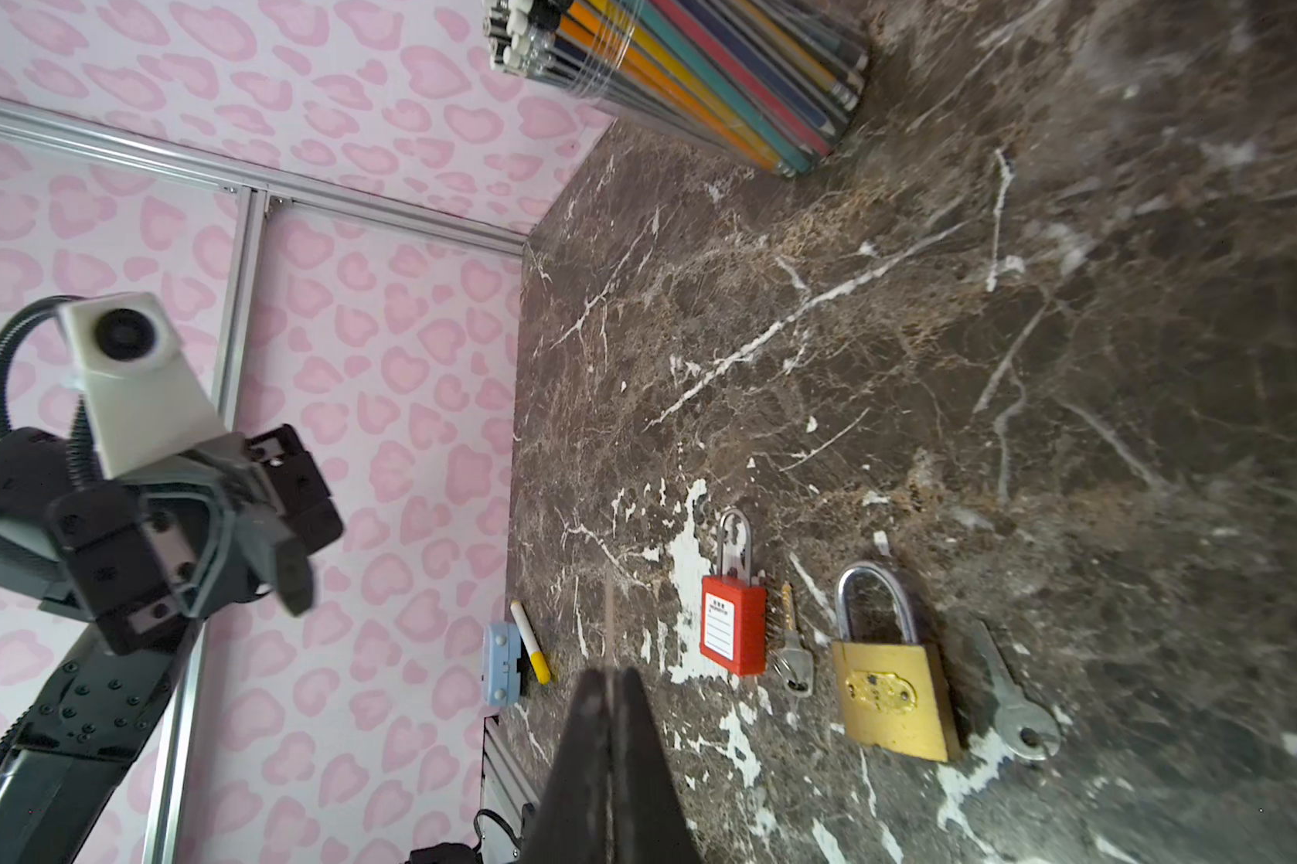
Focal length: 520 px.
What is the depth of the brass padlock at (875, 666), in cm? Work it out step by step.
Actual size ~ 4.5 cm
Endpoints: (837, 675), (938, 654)
Size in the image = sqrt((938 - 837)**2 + (675 - 654)**2) = 103 px
Depth = focal length * actual size / size in the image = 520 * 4.5 / 103 = 22.7 cm
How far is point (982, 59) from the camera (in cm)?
22.3
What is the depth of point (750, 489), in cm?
32.9
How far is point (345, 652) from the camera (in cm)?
74.7
